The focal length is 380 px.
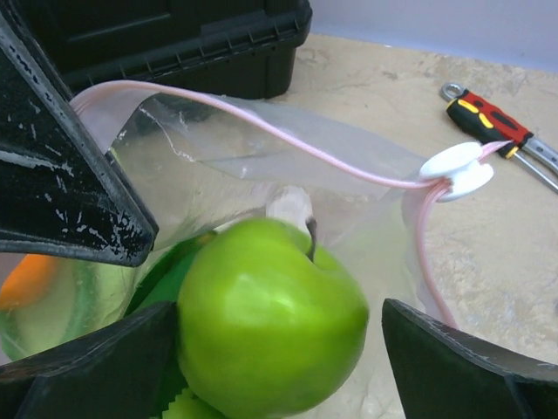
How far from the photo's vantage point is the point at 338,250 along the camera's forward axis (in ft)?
1.340

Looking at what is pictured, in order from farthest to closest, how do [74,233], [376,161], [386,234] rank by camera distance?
[376,161] → [386,234] → [74,233]

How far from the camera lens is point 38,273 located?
35.6 cm

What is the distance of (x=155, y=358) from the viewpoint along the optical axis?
12.4 cm

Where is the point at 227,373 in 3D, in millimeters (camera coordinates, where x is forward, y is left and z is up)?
(122, 17, -53)

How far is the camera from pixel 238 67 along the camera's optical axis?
43.5 centimetres

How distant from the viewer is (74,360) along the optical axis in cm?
8.0

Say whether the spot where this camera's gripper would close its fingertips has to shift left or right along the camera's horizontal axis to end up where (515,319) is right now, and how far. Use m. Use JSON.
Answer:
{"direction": "right", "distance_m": 0.242}

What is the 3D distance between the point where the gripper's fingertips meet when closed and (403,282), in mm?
280

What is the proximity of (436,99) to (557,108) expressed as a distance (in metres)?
0.176

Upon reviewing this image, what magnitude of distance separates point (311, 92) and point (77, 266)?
36.6cm

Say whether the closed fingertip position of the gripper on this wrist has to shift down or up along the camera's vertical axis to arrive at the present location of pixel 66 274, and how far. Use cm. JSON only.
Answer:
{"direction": "down", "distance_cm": 2.7}

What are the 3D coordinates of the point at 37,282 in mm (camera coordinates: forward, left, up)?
(353, 227, -69)

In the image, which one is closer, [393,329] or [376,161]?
[393,329]

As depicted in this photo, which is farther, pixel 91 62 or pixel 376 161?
pixel 376 161

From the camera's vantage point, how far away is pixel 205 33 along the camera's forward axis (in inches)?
15.19

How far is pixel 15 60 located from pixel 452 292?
406mm

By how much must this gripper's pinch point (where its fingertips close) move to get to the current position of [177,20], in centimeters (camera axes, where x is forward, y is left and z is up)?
(21.7, 9.6, 21.9)

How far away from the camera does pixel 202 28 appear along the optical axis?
0.383m

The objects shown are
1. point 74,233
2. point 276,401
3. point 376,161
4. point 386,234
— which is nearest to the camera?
point 74,233

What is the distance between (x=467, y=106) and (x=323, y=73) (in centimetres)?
20.2

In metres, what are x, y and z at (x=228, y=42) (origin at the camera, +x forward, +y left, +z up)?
(0.395, 0.052, 0.174)

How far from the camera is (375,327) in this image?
1.212 ft

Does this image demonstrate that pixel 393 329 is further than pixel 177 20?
No

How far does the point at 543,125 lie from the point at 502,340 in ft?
1.061

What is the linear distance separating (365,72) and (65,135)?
0.530m

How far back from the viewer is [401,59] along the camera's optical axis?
577 millimetres
